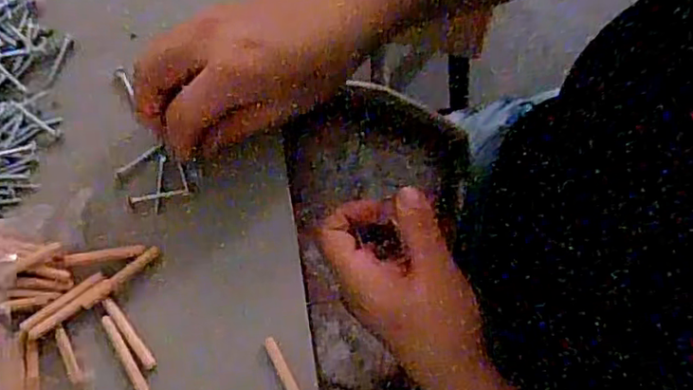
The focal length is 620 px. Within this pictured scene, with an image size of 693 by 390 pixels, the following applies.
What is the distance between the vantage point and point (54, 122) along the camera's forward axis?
0.360 m

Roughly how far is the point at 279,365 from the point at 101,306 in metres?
0.102

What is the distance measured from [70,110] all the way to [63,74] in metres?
0.024

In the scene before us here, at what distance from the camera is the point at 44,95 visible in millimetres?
363

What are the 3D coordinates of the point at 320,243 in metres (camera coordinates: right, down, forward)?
(-0.015, 0.028, 0.353)

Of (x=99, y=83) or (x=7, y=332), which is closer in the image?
(x=7, y=332)

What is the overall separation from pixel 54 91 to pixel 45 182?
0.190 feet

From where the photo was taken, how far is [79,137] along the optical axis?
35.8 centimetres

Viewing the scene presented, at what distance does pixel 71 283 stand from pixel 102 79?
126mm

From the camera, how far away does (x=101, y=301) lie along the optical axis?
0.326m

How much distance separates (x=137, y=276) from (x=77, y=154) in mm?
84

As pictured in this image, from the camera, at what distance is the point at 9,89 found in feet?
1.184

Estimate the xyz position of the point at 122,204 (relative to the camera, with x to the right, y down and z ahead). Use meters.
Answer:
(-0.128, 0.005, 0.344)

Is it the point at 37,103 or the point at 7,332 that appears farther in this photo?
the point at 37,103

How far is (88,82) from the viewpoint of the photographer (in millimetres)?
368

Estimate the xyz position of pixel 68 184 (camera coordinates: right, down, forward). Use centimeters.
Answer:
(-16.1, -0.6, 34.6)

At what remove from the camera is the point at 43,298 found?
1.051 ft

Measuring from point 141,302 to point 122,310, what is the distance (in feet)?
0.036

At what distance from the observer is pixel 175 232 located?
1.126 ft

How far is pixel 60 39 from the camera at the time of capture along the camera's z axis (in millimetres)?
375

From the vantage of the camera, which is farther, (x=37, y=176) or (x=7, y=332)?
(x=37, y=176)
